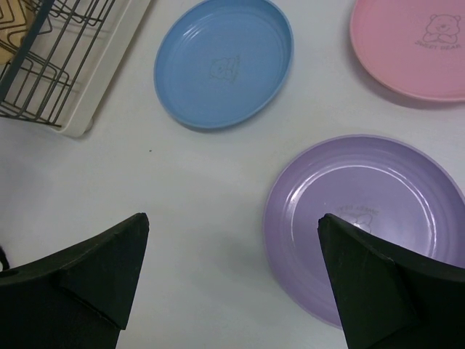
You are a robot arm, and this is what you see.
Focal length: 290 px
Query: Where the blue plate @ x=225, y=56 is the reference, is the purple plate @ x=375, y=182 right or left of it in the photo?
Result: Right.
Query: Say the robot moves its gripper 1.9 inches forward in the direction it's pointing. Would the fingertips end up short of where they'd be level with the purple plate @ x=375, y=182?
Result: Yes.
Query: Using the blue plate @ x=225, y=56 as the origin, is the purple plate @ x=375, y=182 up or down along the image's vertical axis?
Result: Down.
